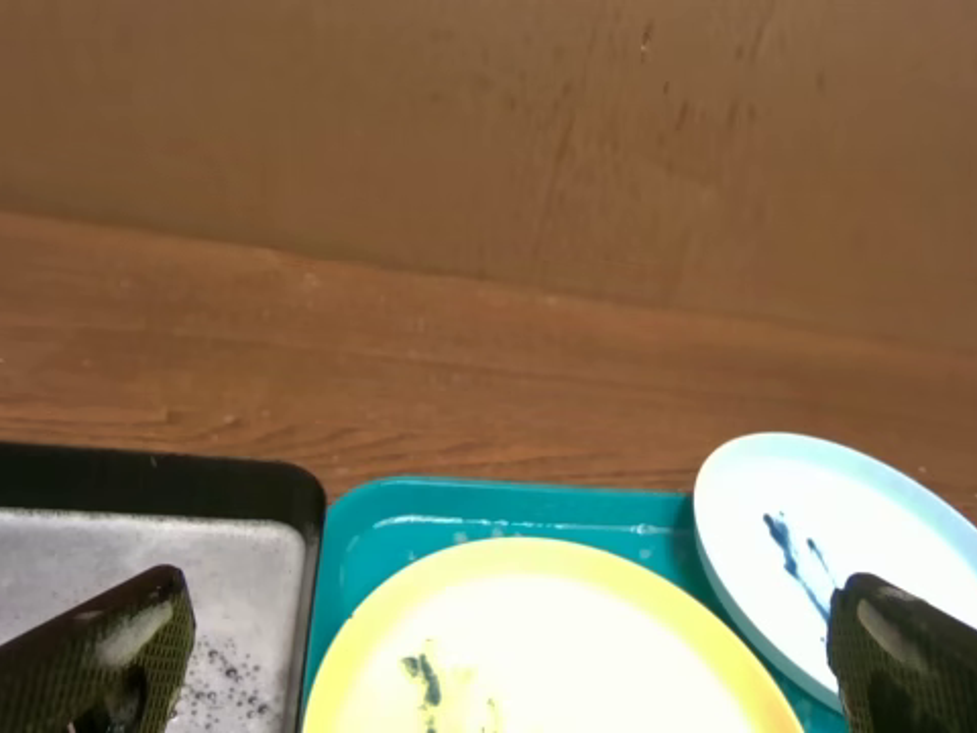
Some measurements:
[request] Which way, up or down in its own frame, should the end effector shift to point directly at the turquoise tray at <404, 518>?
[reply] Down.
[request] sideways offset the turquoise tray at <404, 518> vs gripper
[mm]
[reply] 55 mm to the left.
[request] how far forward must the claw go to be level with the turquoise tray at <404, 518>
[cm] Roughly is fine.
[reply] About 20 cm.
